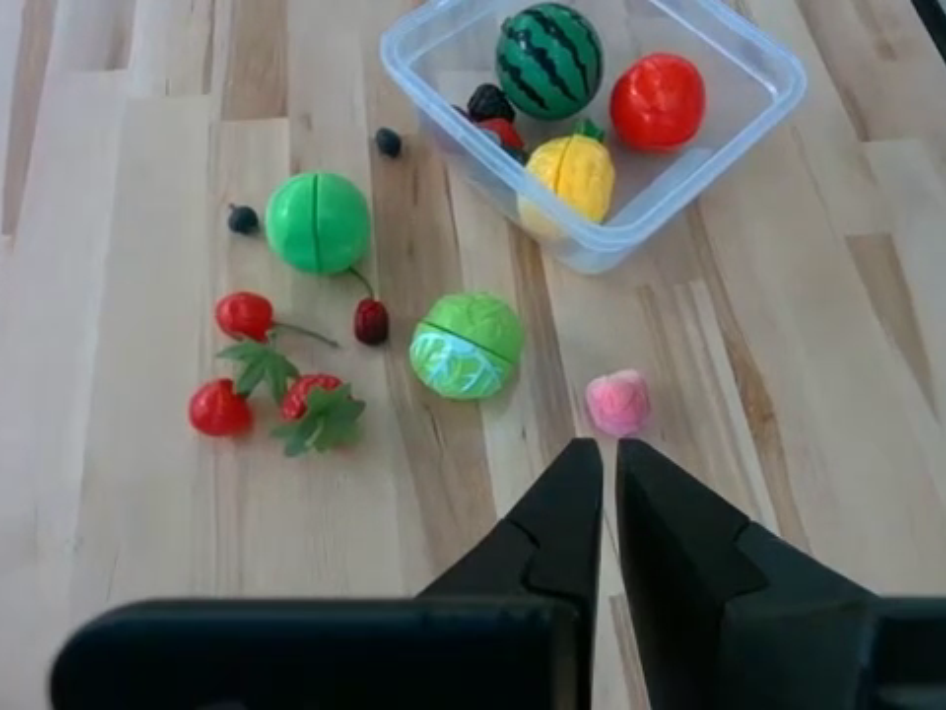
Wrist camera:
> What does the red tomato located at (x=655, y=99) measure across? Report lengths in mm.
53
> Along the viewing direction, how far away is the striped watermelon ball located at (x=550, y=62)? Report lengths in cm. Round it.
34
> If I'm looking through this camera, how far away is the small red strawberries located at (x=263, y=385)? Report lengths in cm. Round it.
30
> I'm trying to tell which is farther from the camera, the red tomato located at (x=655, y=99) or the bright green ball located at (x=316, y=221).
red tomato
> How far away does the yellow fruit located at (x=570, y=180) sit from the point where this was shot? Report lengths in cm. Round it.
32
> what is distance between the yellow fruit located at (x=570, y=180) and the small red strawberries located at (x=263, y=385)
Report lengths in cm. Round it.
18
